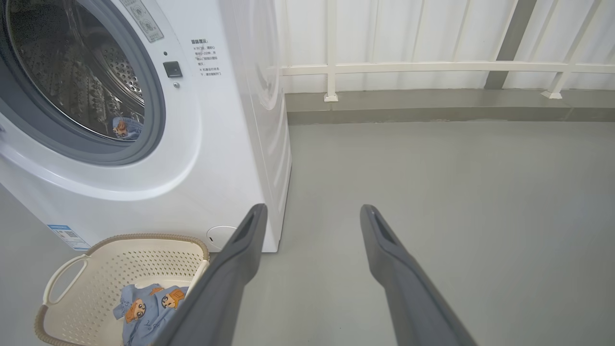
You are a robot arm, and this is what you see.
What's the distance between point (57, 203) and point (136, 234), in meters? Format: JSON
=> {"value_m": 0.186}
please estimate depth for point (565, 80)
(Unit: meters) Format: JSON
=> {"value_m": 0.967}
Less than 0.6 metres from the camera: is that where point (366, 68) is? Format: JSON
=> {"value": false}
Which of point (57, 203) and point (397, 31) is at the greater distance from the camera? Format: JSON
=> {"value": "point (397, 31)"}
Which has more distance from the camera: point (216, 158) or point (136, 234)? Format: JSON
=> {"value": "point (136, 234)"}
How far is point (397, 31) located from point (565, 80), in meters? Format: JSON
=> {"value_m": 0.764}
